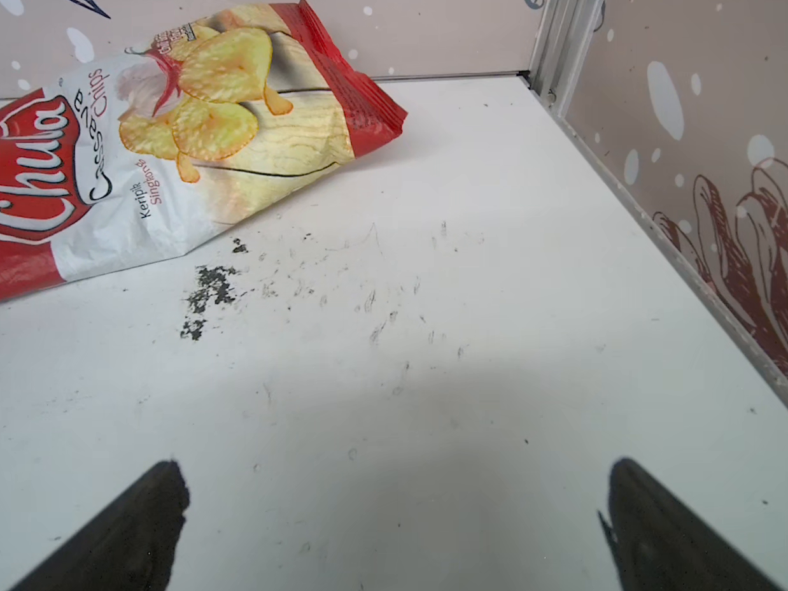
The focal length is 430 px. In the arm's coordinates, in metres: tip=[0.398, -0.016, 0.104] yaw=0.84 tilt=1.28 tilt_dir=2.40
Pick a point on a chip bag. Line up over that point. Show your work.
Chip bag: pixel (98, 176)
Spot straight below the gripper: (378, 577)
Error right in the image ≈ -0.172 m
Error up in the image ≈ 0.176 m
Image right, in the arm's axes = (cos(yaw), sin(yaw)) = (cos(0.84), sin(0.84)) = (0.667, 0.745)
Image up, in the arm's axes = (-sin(yaw), cos(yaw)) = (-0.745, 0.667)
Move = error right × image right + error up × image up = -0.172 × (0.667, 0.745) + 0.176 × (-0.745, 0.667) = (-0.246, -0.011) m
Goal = tip + move = (0.398, -0.016) + (-0.246, -0.011) = (0.152, -0.027) m
Length of the move = √((-0.246)² + (-0.011)²) = 0.246 m
Lined up to begin with (within 0.02 m)? 0.246 ≥ 0.02, so no
